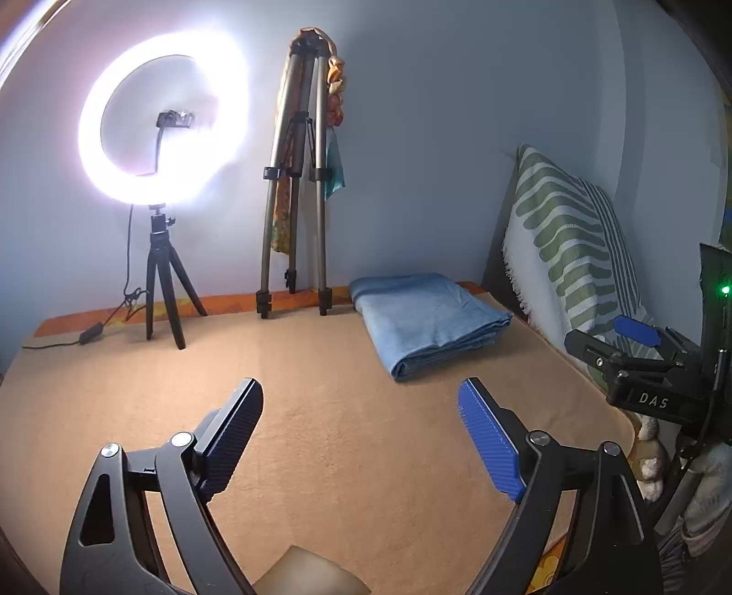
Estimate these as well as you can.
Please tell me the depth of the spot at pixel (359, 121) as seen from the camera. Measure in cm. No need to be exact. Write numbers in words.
forty centimetres

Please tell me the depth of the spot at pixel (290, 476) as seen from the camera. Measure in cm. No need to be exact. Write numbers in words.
twenty-two centimetres

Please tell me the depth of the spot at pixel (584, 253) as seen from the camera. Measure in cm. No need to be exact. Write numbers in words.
thirty-nine centimetres

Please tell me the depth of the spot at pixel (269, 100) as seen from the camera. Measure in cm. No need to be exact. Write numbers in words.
thirty-three centimetres

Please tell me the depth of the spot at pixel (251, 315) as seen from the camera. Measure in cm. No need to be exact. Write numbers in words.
forty-five centimetres

